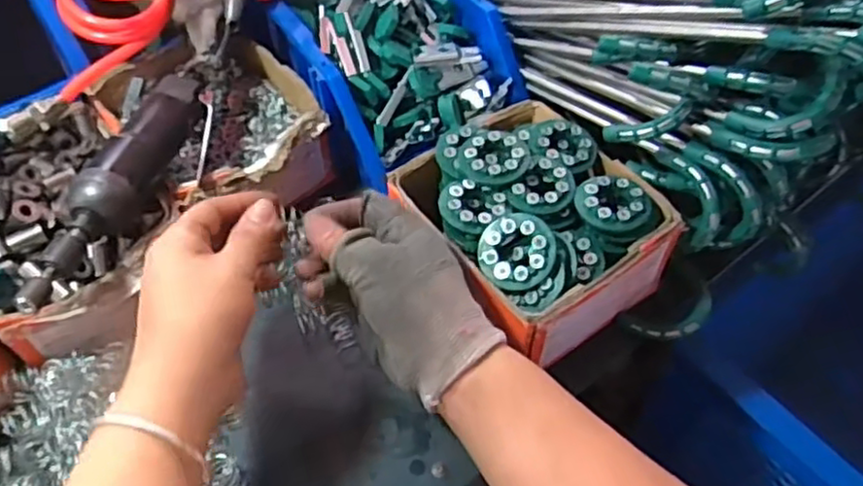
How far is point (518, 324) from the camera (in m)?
0.422
